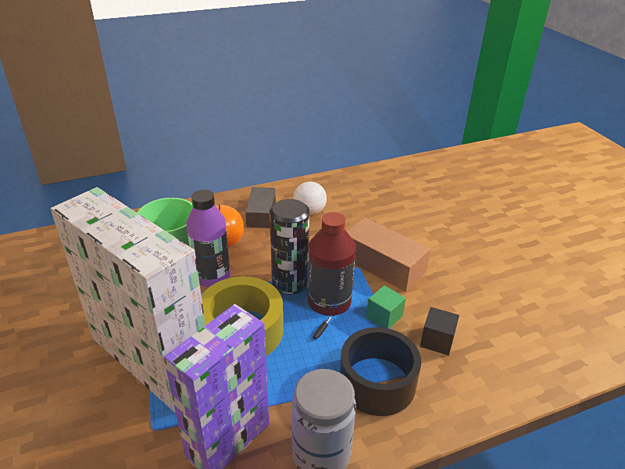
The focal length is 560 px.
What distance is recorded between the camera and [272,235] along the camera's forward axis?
0.743 m

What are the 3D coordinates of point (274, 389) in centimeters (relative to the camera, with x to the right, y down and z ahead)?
(-4.5, 18.5, 66.6)

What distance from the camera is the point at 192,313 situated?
23.03 inches

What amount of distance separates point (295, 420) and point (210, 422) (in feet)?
0.265

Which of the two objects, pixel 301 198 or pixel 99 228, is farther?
pixel 301 198

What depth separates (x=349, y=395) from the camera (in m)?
0.533

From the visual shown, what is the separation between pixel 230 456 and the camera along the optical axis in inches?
23.00

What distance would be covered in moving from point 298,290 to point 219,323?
0.896 ft

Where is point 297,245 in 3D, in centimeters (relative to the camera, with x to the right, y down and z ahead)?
(-2.0, 1.4, 73.9)

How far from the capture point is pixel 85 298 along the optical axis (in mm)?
662

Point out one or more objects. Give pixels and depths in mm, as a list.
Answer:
- block (259, 206): 918 mm
- bottle (208, 238): 754 mm
- box (130, 284): 543 mm
- cube (439, 331): 696 mm

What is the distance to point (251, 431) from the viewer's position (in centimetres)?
60.1

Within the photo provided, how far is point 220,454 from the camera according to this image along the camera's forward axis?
0.566 metres

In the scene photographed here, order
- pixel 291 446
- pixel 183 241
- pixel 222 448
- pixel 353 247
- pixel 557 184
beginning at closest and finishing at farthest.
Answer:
1. pixel 222 448
2. pixel 291 446
3. pixel 353 247
4. pixel 183 241
5. pixel 557 184

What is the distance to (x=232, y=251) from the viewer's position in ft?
2.865

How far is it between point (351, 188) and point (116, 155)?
6.330 ft

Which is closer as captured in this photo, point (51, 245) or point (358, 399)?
point (358, 399)

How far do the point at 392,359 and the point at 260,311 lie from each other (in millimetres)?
189
